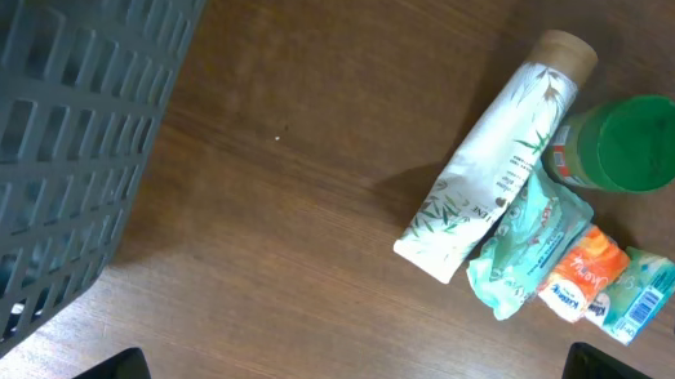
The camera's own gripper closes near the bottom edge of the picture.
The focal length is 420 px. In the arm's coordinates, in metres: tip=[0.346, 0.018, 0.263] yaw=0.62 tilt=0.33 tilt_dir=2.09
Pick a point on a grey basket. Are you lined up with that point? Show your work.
Grey basket: at (65, 54)
Going straight down, the gripper lands at: (347, 220)
Gap right in the image ≈ -0.118 m
Gap up in the image ≈ 0.091 m
Image right, in the arm's axes = (cos(yaw), sin(yaw)) = (cos(0.62), sin(0.62)) = (0.814, 0.581)
Image up, in the arm's axes = (-sin(yaw), cos(yaw)) = (-0.581, 0.814)
Move = gap right × image right + gap up × image up = -0.118 × (0.814, 0.581) + 0.091 × (-0.581, 0.814) = (-0.149, 0.006) m
New position = tip + move = (0.346, 0.018) + (-0.149, 0.006) = (0.197, 0.024) m
Length of the move = √((-0.149)² + 0.006²) = 0.149 m
Lined up (within 0.02 m)? 0.149 ≥ 0.02, so no
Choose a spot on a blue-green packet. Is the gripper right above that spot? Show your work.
Blue-green packet: at (624, 308)
Going straight down, the gripper lands at: (347, 220)
Gap right in the image ≈ 0.222 m
Gap up in the image ≈ -0.065 m
Image right, in the arm's axes = (cos(yaw), sin(yaw)) = (cos(0.62), sin(0.62)) = (0.814, 0.581)
Image up, in the arm's axes = (-sin(yaw), cos(yaw)) = (-0.581, 0.814)
Move = gap right × image right + gap up × image up = 0.222 × (0.814, 0.581) + (-0.065) × (-0.581, 0.814) = (0.218, 0.076) m
New position = tip + move = (0.346, 0.018) + (0.218, 0.076) = (0.564, 0.094) m
Length of the move = √(0.218² + 0.076²) = 0.231 m
Lined up (within 0.02 m)? 0.231 ≥ 0.02, so no
